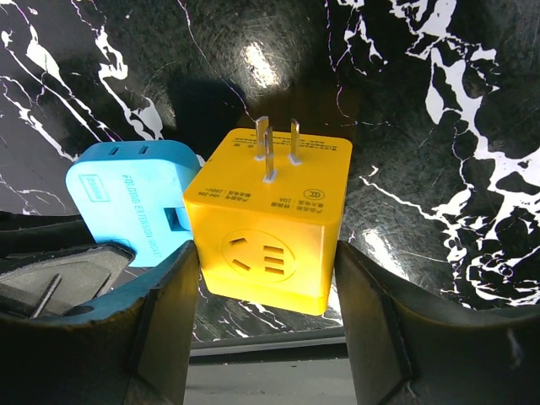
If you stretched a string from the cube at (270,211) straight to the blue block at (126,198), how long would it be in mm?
About 72 millimetres.

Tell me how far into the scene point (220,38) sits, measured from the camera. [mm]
About 140 millimetres.

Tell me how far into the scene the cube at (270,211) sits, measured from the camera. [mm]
About 114 millimetres.

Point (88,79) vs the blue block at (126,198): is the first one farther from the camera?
Yes.

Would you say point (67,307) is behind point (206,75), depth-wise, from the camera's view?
Yes.

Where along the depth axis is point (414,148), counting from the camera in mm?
About 148 millimetres.

